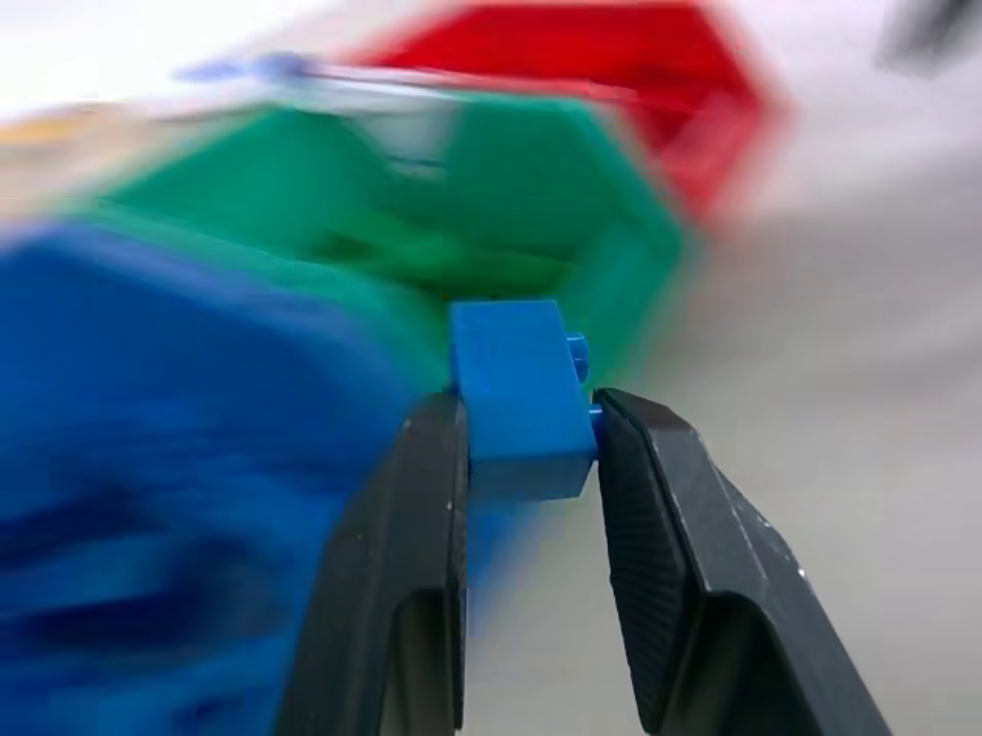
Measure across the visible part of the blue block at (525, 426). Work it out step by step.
Physical size ≈ 3.4 cm
Opposite edges: (515, 301), (531, 499)
Apparent size = √((531 − 515)² + (499 − 301)²) = 199 px
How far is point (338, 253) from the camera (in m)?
0.26
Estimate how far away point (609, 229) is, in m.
0.21
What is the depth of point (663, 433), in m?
0.08
